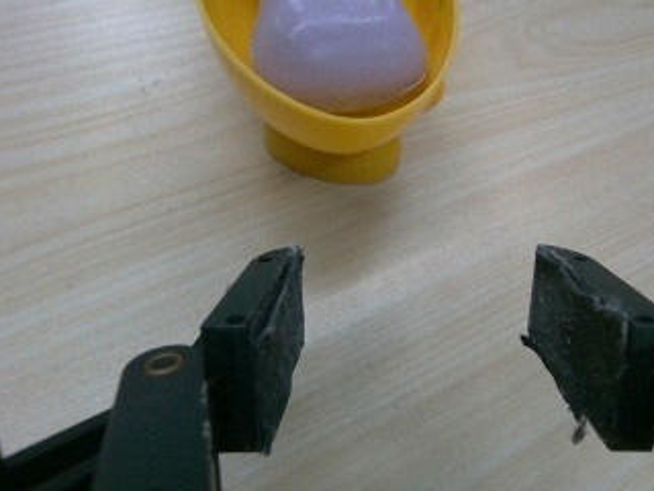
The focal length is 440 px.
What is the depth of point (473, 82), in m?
0.199
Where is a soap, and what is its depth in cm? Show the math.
Pixel: (338, 48)
Opposite edges: (254, 57), (426, 57)
Size in the image = 426 - 254 = 172 px
Physical size: about 4.7 cm
Distance from the camera = focal length * physical size / size in the image = 440 * 4.7 / 172 = 12.0 cm
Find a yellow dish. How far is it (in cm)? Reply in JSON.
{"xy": [342, 148], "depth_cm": 11.2}
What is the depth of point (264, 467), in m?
0.115
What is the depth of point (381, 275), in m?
0.147
